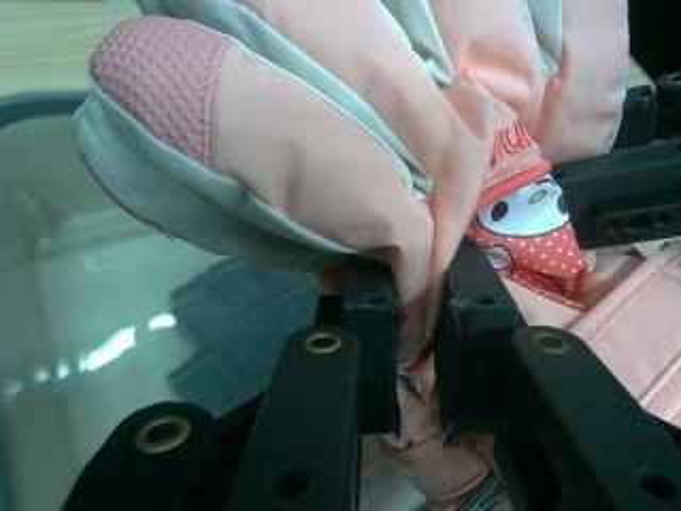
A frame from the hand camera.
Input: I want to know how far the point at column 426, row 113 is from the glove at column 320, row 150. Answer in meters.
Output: It's about 0.021 meters.
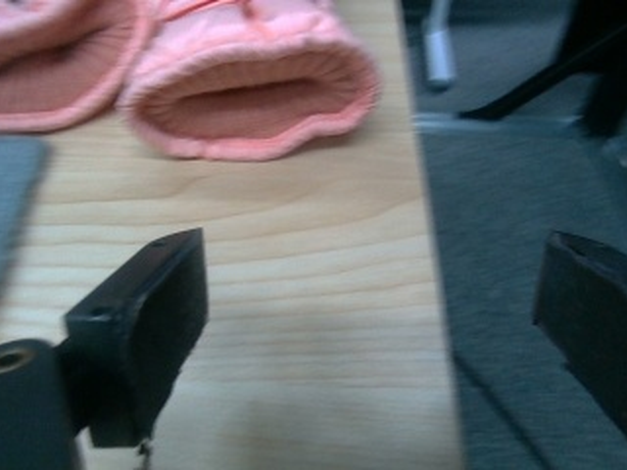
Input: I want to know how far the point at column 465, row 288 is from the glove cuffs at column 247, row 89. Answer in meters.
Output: It's about 0.765 meters.
